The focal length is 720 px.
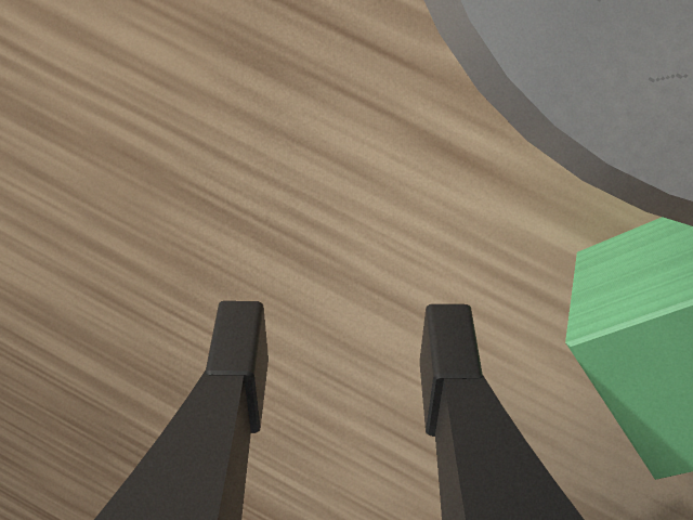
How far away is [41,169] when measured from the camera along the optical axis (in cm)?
23.4

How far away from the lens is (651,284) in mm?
154

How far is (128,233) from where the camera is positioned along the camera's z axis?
23.5 centimetres

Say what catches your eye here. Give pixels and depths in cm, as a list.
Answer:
- block [690, 343]: 14.5 cm

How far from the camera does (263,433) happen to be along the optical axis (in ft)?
0.863

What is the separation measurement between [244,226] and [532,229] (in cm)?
8.5

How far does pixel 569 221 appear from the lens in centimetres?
18.4

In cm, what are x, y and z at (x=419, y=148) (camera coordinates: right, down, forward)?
(1.9, -2.9, 18.8)

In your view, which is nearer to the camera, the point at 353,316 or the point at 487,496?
the point at 487,496

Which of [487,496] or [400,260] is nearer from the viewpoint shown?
[487,496]

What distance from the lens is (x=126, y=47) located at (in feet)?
0.658

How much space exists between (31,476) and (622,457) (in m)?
0.255

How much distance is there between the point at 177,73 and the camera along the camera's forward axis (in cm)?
19.9

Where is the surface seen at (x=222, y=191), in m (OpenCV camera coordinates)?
(-0.037, -0.020, 0.215)

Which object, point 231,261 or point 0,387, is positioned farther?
point 0,387

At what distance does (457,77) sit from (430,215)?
0.038 meters

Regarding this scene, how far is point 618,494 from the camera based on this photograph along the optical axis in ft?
0.734

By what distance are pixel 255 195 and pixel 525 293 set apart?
82 millimetres
